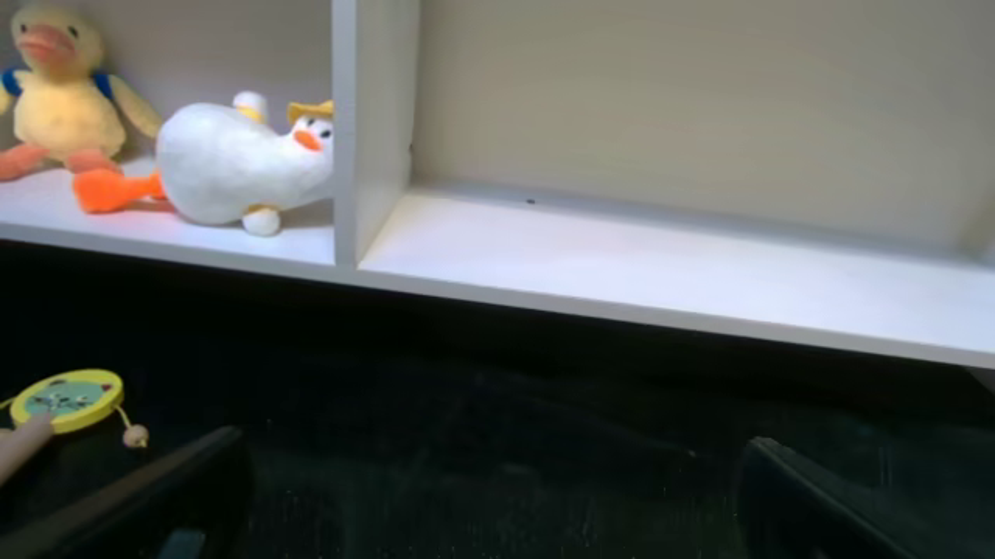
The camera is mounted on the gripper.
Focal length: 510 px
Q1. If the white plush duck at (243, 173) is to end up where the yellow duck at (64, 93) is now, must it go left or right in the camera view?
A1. left

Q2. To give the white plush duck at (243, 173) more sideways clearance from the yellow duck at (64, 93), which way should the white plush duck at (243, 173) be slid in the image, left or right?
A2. right

